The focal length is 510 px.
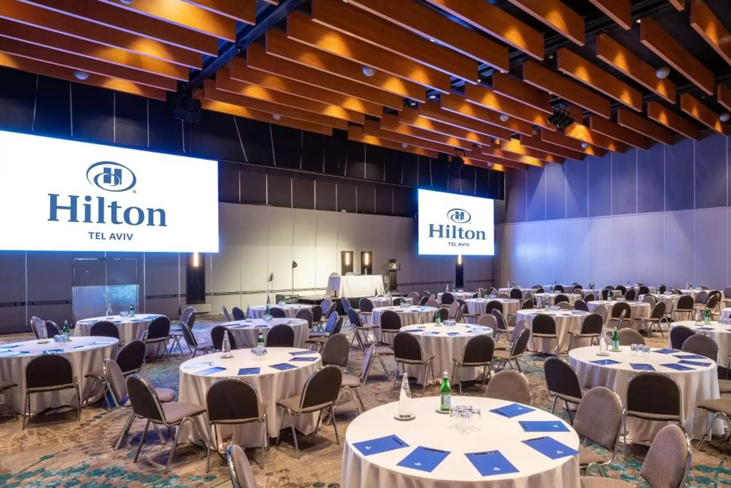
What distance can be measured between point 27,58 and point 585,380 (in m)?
11.3

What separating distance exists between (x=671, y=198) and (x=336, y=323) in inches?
560

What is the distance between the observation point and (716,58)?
10569mm

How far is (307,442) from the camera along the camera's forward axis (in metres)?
5.12

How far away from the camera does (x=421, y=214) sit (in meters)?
18.0

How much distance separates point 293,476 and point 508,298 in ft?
35.3

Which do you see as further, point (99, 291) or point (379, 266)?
point (379, 266)

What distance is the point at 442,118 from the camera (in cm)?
1304

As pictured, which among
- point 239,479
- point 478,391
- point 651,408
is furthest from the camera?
point 478,391

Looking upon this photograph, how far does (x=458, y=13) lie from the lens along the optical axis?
23.5 feet

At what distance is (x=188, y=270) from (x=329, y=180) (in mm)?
5428

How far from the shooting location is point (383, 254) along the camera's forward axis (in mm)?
18715

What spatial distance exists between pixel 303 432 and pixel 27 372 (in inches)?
118

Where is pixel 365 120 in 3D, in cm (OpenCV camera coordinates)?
(5, -346, 1457)

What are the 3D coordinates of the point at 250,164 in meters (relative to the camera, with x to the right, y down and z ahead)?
(-3.29, -2.28, 15.27)

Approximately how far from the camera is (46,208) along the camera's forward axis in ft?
37.0

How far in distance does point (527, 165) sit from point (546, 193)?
1.41 m

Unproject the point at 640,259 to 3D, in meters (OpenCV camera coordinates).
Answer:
(9.86, 0.57, 17.38)

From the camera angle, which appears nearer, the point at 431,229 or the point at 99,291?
the point at 99,291

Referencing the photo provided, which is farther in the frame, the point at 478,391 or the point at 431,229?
the point at 431,229

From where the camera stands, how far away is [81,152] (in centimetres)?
1184

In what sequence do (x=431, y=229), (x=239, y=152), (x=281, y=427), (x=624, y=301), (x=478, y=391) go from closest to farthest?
(x=281, y=427), (x=478, y=391), (x=624, y=301), (x=239, y=152), (x=431, y=229)

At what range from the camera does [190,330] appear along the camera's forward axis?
8.71 meters
